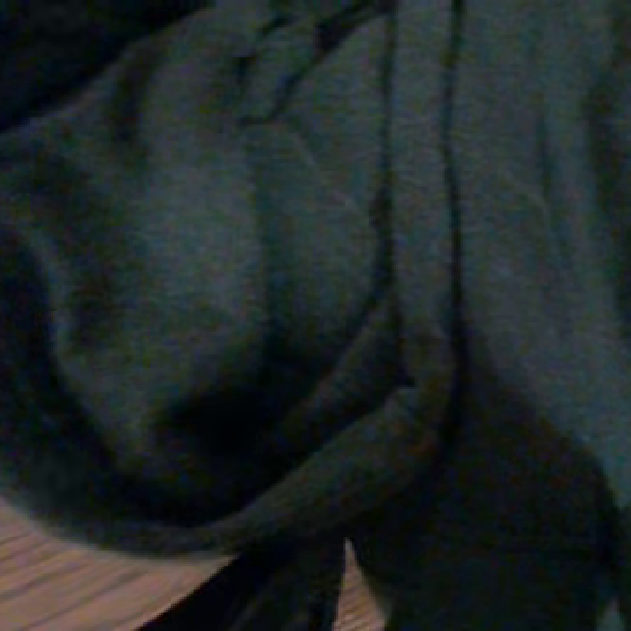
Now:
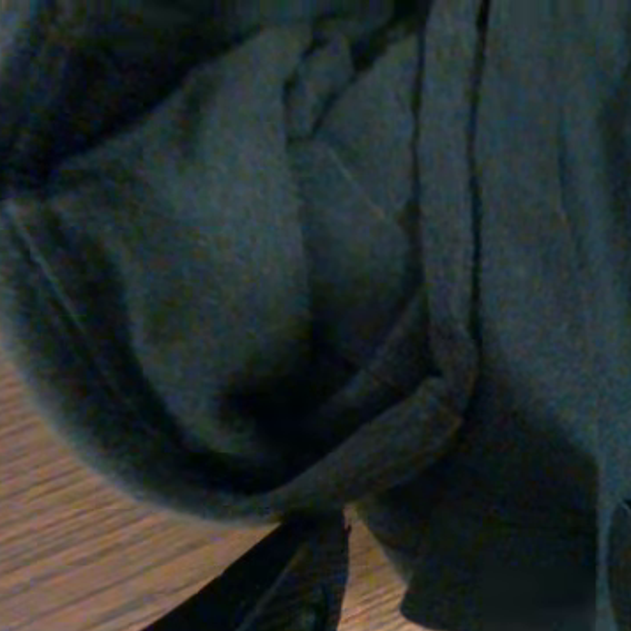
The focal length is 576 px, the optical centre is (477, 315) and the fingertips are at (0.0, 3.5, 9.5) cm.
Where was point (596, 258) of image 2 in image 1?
[582, 257]
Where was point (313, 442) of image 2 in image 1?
[268, 464]
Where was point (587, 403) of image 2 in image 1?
[578, 414]
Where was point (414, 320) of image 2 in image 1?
[385, 323]
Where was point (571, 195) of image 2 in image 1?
[555, 188]
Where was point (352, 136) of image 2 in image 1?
[316, 121]
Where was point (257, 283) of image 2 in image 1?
[203, 280]
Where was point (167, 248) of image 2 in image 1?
[97, 240]
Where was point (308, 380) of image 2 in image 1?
[261, 392]
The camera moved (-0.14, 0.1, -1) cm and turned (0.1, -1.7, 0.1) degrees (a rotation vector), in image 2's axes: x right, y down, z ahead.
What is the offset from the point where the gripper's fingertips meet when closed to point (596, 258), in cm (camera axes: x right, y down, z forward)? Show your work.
Same point in image 1: (582, 257)
Lens distortion: small
Corrected for the turn = (582, 257) rotated by (-0.1, 1.7, -0.1) degrees = (600, 257)
Parallax in x = 600 - 596 = 4 px, too small to triangulate
Depth ≈ 11.7 cm
Right of the camera = (x - centre x) * depth / focal length = (596 - 477) * 11.7 / 576 = 2.4 cm
Down from the camera = (y - centre y) * depth / focal length = (258 - 315) * 11.7 / 576 = -1.2 cm
From the fingertips = (right, down, depth) - fingertips = (2.4, -1.2, 11.7) - (0.0, 3.5, 9.5) = (2.4, -4.7, 2.2) cm
Would the fingertips close on that exact spot? no
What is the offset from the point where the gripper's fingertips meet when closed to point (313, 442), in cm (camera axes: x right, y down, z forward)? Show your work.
Same point in image 1: (268, 464)
Lens distortion: small
Corrected for the turn = (268, 464) rotated by (-0.1, 1.7, -0.1) degrees = (287, 464)
Parallax in x = 287 - 313 = -26 px
Pixels from centre = 287 - 477 = -190 px
Depth = (focal length * move right - pixels from centre * move ahead) / parallax = (576 * (-0.14) - (-190) * (-1)) / (-26) = (-80.64 - 190) / (-26) = -270.64 / (-26) = 10.4 cm
Right of the camera = (x - centre x) * depth / focal length = (313 - 477) * 10.4 / 576 = -3.0 cm
Down from the camera = (y - centre y) * depth / focal length = (442 - 315) * 10.4 / 576 = 2.3 cm
From the fingertips = (right, down, depth) - fingertips = (-3.0, 2.3, 10.4) - (0.0, 3.5, 9.5) = (-3.0, -1.2, 0.9) cm
Would the fingertips close on that exact spot? maybe
